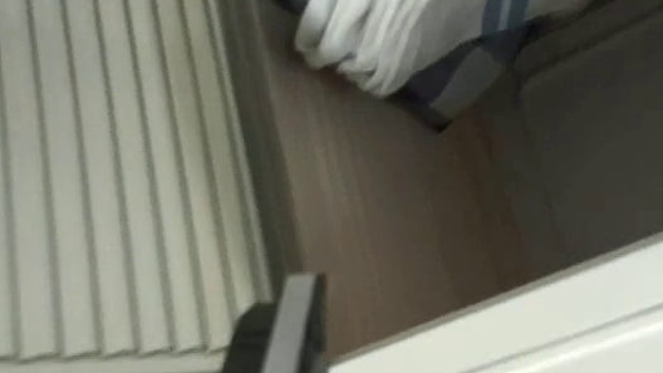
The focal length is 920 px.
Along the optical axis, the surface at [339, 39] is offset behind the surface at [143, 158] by 10.1 centimeters.
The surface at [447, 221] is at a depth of 51.0 centimeters.
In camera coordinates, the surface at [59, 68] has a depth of 29.6 centimeters.
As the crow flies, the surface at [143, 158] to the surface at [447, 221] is 24.5 centimeters.
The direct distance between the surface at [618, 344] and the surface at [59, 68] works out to 18.8 centimeters.
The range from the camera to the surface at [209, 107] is 32.4 centimeters.
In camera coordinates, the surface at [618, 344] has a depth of 23.0 centimeters.
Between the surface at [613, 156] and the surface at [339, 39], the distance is 23.0 centimeters.
